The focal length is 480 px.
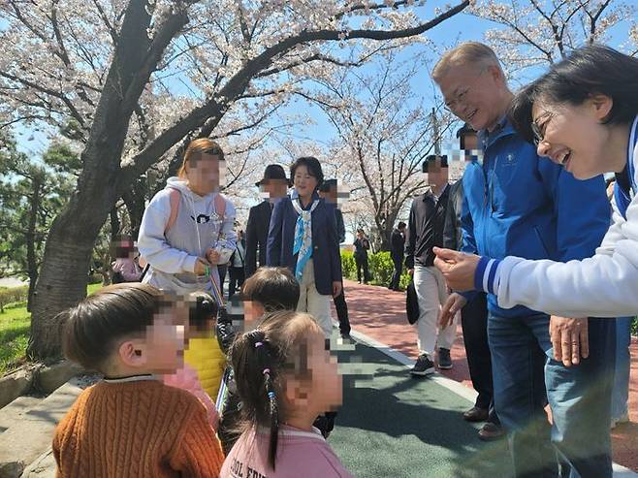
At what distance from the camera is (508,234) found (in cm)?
190

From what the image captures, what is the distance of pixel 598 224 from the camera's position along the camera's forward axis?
169 centimetres

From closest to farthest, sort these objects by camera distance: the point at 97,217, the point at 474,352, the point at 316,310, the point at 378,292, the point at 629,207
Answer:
the point at 629,207 → the point at 474,352 → the point at 316,310 → the point at 97,217 → the point at 378,292

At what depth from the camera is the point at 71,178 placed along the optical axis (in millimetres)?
16578

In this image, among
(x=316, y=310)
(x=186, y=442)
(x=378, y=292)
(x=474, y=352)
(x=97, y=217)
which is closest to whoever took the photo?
(x=186, y=442)

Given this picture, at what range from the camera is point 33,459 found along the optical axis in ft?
8.66

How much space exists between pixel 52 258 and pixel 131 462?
4.02 m

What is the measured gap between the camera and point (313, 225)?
12.7ft

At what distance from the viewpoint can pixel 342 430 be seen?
3119 millimetres

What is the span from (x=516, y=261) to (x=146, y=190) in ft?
46.4

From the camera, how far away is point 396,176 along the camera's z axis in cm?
2108

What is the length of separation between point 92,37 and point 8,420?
1013cm

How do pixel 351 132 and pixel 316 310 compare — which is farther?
pixel 351 132

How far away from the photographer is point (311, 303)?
3883 millimetres

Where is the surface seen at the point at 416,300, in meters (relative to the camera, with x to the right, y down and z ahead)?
(0.89, 0.56, 4.40)

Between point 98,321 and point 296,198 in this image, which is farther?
point 296,198

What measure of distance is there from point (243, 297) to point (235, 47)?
27.7 ft

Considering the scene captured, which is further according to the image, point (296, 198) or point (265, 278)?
point (296, 198)

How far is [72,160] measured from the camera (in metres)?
15.6

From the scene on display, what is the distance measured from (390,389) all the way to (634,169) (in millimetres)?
3181

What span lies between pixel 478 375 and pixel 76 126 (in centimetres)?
1235

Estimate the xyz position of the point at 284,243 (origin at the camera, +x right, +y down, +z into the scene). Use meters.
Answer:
(-0.28, 0.04, 3.87)

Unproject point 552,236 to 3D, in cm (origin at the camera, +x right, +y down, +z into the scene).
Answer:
(89, -1, 185)
